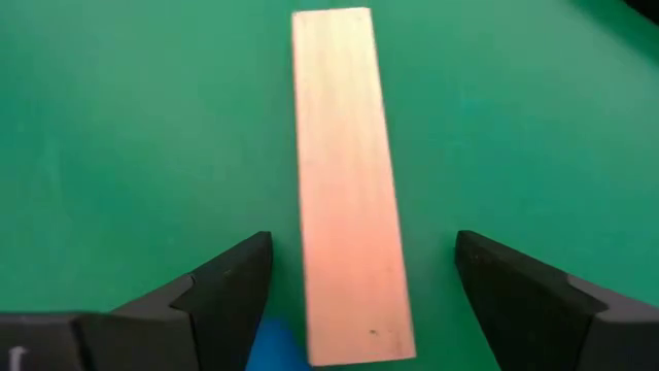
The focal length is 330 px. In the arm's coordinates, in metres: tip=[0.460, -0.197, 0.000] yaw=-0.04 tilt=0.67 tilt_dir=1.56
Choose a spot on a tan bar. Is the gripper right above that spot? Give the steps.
Tan bar: at (350, 186)
Going straight down, the gripper lands at: (363, 244)
Offset right in the image ≈ -0.005 m
Offset up in the image ≈ 0.014 m
Image right, in the arm's axes = (cos(yaw), sin(yaw)) = (cos(-0.04), sin(-0.04)) = (0.999, -0.040)
Image up, in the arm's axes = (-sin(yaw), cos(yaw)) = (0.040, 0.999)
Move = offset right × image right + offset up × image up = -0.005 × (0.999, -0.040) + 0.014 × (0.040, 0.999) = (-0.004, 0.014) m
New position = tip + move = (0.460, -0.197) + (-0.004, 0.014) = (0.456, -0.183) m
Length of the move = √((-0.004)² + 0.014²) = 0.015 m
Lined up (within 0.02 m)? 0.015 < 0.02, so yes
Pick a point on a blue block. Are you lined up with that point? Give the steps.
Blue block: at (275, 345)
Going straight down, the gripper lands at: (363, 244)
Offset right in the image ≈ -0.027 m
Offset up in the image ≈ -0.030 m
Image right, in the arm's axes = (cos(yaw), sin(yaw)) = (cos(-0.04), sin(-0.04)) = (0.999, -0.040)
Image up, in the arm's axes = (-sin(yaw), cos(yaw)) = (0.040, 0.999)
Move = offset right × image right + offset up × image up = -0.027 × (0.999, -0.040) + (-0.030) × (0.040, 0.999) = (-0.028, -0.029) m
New position = tip + move = (0.460, -0.197) + (-0.028, -0.029) = (0.432, -0.226) m
Length of the move = √((-0.028)² + (-0.029)²) = 0.040 m
Lined up (within 0.02 m)? 0.040 ≥ 0.02, so no
